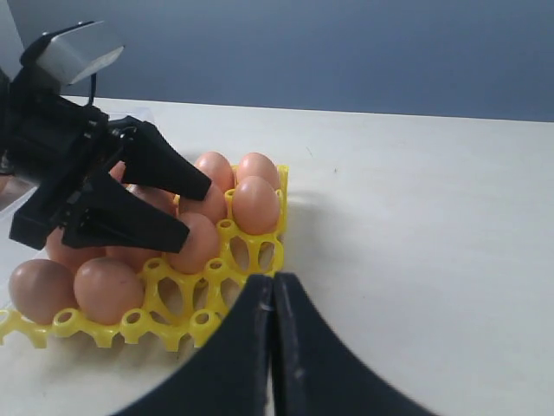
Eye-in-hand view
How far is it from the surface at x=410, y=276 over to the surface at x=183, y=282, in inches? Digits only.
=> 7.3
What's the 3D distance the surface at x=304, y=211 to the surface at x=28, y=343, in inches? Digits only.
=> 10.2
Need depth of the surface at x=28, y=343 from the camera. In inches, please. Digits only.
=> 13.0
